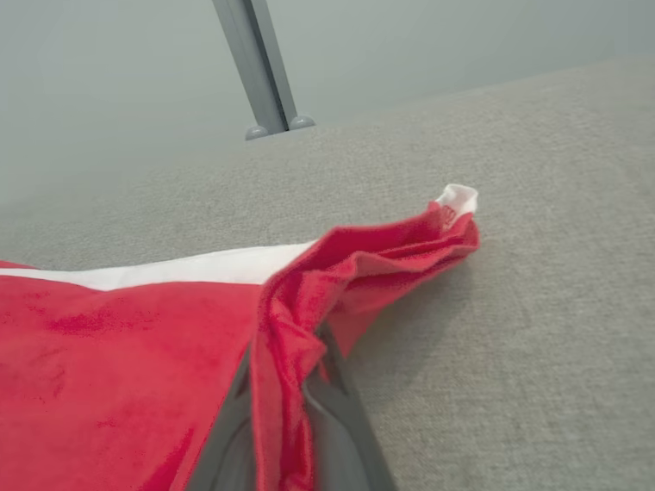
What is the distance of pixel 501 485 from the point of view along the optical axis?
0.115m

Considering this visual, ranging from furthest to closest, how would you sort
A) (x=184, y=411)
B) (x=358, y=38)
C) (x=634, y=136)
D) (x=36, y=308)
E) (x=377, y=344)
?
(x=358, y=38) → (x=634, y=136) → (x=36, y=308) → (x=377, y=344) → (x=184, y=411)

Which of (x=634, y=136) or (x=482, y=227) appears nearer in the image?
(x=482, y=227)

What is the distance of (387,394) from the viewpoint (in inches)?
5.55

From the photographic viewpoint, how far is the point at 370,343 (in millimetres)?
157

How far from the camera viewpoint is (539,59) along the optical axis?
23.71 inches

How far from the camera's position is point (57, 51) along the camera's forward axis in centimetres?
59.5

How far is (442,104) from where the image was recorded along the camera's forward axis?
306mm

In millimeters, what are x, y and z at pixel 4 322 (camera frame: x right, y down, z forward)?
(-154, 36, 183)

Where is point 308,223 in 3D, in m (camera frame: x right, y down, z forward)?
(-0.011, -0.011, 0.223)

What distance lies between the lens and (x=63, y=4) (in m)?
0.558

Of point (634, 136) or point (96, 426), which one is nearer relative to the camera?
point (96, 426)

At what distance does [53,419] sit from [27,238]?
0.699 ft

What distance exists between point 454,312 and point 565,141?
0.130 meters

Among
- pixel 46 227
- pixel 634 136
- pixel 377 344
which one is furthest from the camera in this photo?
pixel 46 227

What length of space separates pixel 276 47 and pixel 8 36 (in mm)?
384

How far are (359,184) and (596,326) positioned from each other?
13.4cm

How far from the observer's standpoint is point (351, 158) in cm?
27.0

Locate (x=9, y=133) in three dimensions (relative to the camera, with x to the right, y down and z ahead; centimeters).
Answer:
(-53.3, -19.1, 67.4)

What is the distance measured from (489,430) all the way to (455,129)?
0.630ft

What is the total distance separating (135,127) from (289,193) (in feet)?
1.739

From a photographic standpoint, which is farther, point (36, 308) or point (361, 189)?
point (361, 189)

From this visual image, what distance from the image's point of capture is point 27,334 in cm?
17.8
